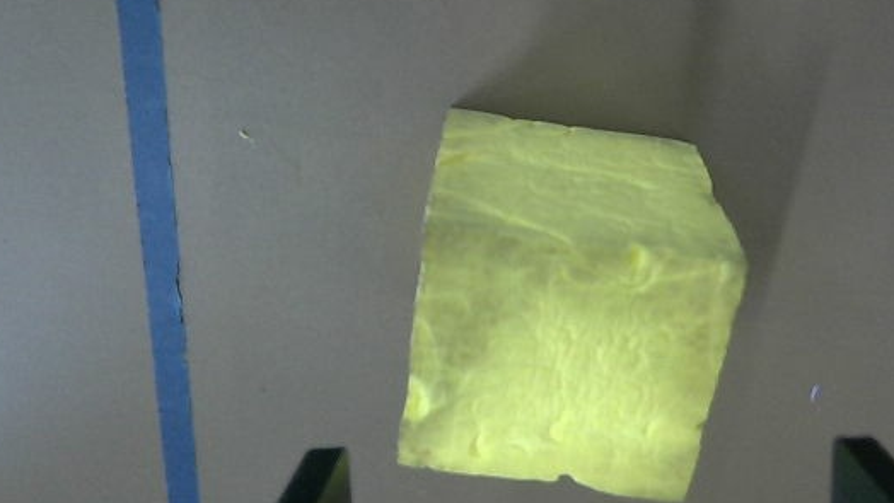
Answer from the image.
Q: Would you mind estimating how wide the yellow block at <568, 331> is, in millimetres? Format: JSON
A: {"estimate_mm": 59}
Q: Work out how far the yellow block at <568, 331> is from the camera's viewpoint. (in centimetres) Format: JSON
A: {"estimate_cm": 15.0}
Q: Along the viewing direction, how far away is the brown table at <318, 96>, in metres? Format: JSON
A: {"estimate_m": 0.193}
